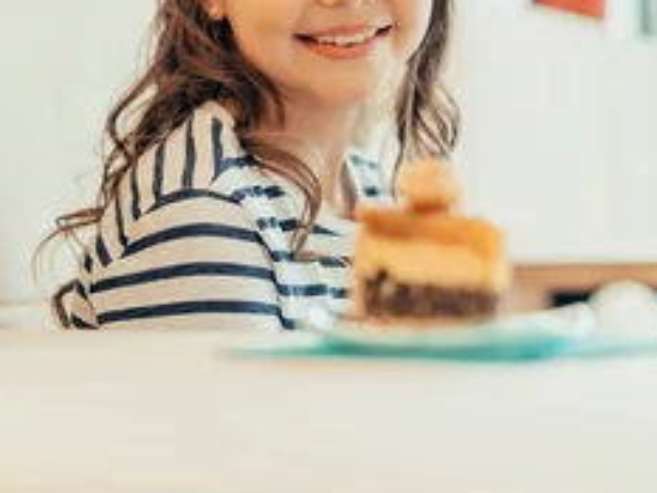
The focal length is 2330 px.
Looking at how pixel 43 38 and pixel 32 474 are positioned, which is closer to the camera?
pixel 32 474

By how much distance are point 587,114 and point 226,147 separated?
2.58 meters

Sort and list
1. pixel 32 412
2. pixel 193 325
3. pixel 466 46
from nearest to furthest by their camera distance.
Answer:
1. pixel 32 412
2. pixel 193 325
3. pixel 466 46

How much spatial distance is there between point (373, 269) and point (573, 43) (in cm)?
291

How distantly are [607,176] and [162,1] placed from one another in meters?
2.48

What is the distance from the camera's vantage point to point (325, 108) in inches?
70.8

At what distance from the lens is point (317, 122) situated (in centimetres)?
181

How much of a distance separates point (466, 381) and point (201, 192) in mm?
592

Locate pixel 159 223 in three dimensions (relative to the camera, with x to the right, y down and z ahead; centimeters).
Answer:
(-11, -1, 153)

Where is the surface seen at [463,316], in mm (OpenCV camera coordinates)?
(68, 36, 1183)

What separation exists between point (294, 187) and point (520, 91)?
1.98 m

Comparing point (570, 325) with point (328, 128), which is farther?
point (328, 128)

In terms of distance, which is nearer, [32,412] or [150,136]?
[32,412]

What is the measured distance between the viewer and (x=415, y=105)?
2051 mm

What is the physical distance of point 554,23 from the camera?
12.8ft

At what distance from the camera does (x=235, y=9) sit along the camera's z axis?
179 centimetres

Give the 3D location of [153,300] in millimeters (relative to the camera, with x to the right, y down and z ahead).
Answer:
(-113, 35, 1505)

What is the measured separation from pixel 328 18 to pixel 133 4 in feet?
1.53

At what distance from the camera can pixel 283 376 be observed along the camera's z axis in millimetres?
1007

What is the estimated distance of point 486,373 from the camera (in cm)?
101

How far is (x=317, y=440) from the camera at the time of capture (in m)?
0.75

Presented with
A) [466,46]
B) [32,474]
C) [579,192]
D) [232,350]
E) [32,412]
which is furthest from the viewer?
[579,192]

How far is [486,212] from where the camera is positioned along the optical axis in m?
3.43
